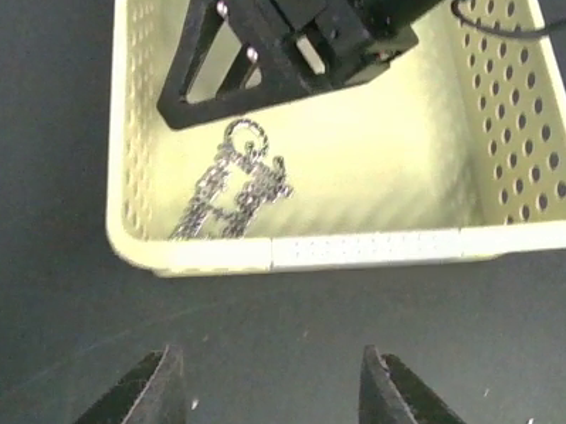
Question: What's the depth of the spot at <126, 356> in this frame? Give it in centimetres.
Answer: 28.3 centimetres

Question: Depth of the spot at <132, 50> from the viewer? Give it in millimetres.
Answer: 261 millimetres

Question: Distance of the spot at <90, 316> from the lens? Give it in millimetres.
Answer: 287 millimetres

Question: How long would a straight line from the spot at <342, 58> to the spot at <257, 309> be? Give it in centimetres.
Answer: 15.1 centimetres

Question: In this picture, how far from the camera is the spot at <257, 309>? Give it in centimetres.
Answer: 29.7 centimetres

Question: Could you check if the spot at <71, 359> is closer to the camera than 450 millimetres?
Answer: Yep

